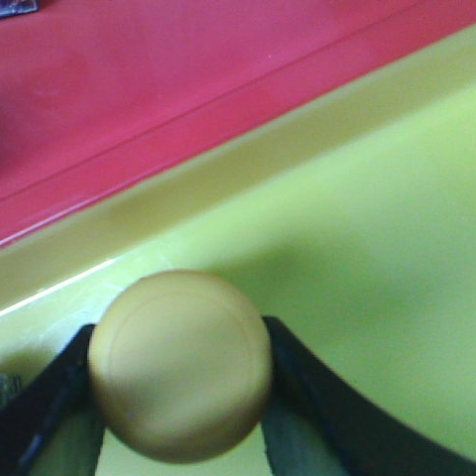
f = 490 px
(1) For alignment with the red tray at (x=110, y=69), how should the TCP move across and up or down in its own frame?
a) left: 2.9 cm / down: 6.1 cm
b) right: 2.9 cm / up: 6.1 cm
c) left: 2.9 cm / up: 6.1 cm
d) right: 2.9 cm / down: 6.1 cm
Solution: c) left: 2.9 cm / up: 6.1 cm
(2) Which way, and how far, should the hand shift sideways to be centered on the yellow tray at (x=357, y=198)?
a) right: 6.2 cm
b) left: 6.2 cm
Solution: a) right: 6.2 cm
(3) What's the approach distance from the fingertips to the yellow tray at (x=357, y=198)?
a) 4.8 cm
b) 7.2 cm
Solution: b) 7.2 cm
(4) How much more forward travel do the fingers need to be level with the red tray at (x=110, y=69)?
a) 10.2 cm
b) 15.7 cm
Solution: a) 10.2 cm
